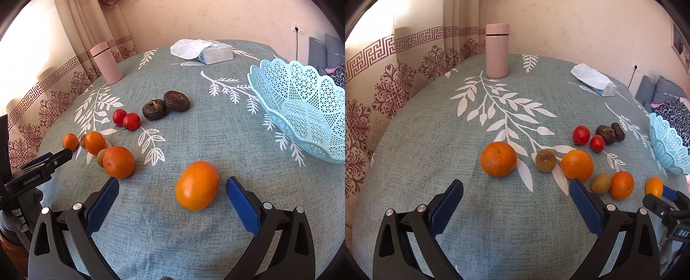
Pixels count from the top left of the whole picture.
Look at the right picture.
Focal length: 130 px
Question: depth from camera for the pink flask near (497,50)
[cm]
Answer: Depth: 27.9cm.

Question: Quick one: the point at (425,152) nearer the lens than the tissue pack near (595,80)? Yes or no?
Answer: yes

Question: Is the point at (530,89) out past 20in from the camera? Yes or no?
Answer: no

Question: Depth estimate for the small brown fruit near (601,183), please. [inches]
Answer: Close to 5.0in.

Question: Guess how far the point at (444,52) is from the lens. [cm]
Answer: The depth is 35.5cm.

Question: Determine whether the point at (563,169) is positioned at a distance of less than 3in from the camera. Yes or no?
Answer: no

